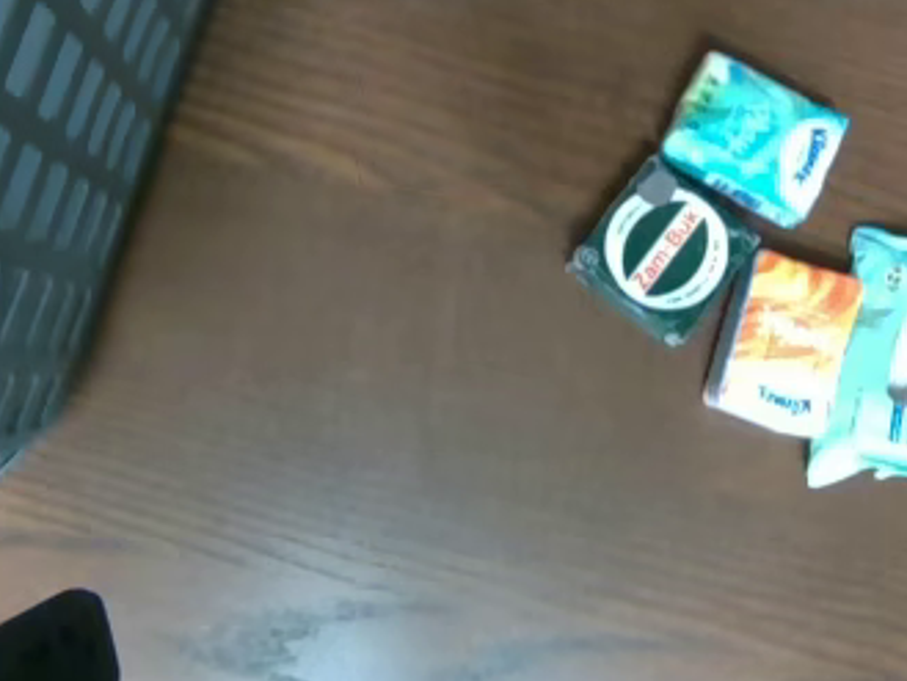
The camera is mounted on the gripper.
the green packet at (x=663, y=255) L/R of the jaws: right
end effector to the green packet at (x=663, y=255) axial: 0.305 meters
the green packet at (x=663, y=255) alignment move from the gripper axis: 0.056 meters to the right, then 0.075 meters down
